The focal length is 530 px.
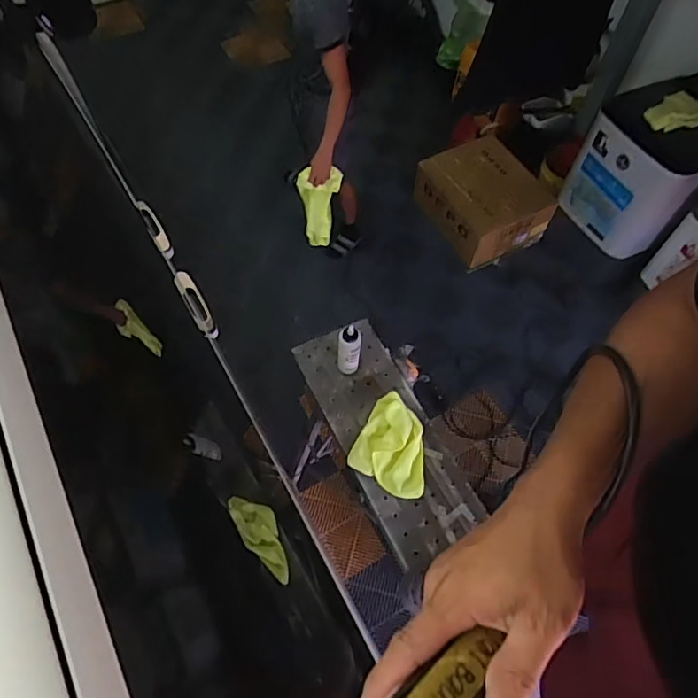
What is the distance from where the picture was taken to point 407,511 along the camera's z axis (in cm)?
128.7

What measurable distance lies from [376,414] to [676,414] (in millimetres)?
1004

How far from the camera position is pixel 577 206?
2.246 m

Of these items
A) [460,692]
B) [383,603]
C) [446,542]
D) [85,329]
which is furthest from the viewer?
[383,603]

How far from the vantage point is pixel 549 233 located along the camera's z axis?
242.0cm

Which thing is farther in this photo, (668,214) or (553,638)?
(668,214)

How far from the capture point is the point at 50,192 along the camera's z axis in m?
1.361

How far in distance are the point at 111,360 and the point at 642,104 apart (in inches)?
84.21

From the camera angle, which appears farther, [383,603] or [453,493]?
[383,603]

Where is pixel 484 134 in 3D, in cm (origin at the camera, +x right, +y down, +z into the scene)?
(64.0, -101.8, 253.2)

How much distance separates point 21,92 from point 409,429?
1.229 metres

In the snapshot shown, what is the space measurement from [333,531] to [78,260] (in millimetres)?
1319

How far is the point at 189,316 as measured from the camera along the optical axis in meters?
1.521

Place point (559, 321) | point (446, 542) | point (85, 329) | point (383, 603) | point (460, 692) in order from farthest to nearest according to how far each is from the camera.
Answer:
point (559, 321)
point (383, 603)
point (85, 329)
point (446, 542)
point (460, 692)

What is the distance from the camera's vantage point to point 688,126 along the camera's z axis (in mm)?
1939

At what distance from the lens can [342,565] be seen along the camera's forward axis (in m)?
2.025

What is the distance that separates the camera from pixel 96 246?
1.414 m

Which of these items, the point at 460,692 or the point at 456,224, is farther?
the point at 456,224

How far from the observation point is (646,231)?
2167mm

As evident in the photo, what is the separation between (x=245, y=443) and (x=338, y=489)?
0.840 m

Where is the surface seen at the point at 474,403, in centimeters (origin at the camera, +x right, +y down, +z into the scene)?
(53.5, 23.2, 227.8)

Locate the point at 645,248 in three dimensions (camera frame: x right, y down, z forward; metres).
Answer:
(1.236, -0.419, 2.227)

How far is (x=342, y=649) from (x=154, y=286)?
1028 mm
